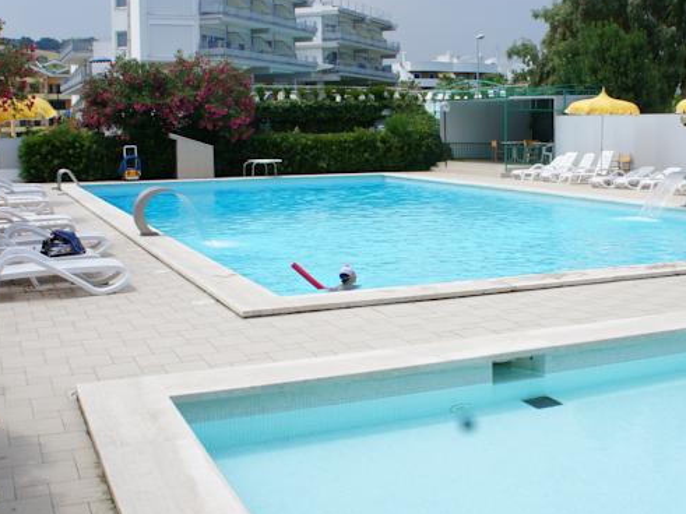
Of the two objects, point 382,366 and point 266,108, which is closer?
point 382,366

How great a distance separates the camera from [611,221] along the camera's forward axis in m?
15.5

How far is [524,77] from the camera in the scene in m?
41.0

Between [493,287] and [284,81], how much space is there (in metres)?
64.8

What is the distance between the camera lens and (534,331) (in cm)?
632

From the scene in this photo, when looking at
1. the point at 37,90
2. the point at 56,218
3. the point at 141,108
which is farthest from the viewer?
the point at 141,108

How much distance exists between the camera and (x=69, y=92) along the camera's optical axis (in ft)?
146

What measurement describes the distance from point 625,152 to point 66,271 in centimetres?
1650

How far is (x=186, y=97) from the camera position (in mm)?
24491

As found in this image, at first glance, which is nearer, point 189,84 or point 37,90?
point 37,90

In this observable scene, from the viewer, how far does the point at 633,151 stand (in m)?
21.6

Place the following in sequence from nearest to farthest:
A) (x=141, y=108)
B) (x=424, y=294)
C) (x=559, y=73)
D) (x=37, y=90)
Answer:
(x=424, y=294), (x=37, y=90), (x=141, y=108), (x=559, y=73)

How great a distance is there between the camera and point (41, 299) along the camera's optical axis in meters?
8.03

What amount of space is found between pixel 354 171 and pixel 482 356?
21691 mm

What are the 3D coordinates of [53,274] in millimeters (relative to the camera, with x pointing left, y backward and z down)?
(2493, -8431, 151)

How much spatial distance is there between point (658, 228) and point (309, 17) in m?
67.6

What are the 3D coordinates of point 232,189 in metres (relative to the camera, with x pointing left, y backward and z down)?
(2.64, -23.12, -1.63)

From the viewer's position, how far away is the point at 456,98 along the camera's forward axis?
31.5 meters

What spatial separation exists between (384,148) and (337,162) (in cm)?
148

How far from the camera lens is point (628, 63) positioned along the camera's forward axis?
3025 centimetres

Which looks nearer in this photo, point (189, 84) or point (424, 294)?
point (424, 294)

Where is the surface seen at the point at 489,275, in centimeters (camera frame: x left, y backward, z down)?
(-168, -1079, 22)

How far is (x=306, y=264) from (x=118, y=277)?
11.6ft
